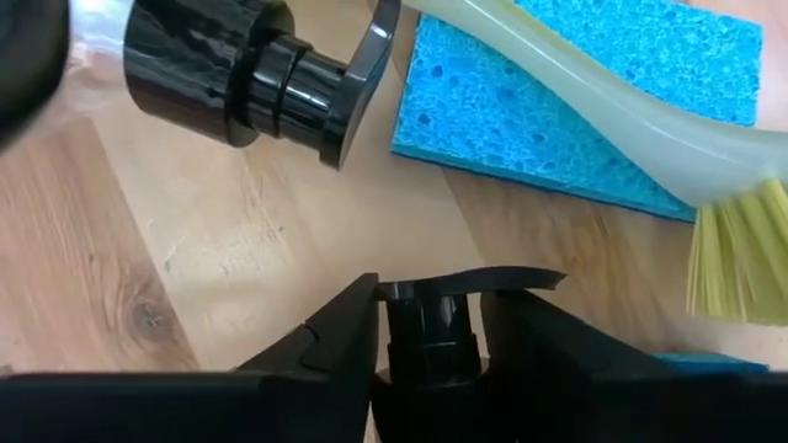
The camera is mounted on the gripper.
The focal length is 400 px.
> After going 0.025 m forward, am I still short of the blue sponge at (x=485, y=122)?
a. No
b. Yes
a
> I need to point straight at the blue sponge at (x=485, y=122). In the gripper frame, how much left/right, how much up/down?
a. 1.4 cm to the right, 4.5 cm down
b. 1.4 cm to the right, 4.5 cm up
b
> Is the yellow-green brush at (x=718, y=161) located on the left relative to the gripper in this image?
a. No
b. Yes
a
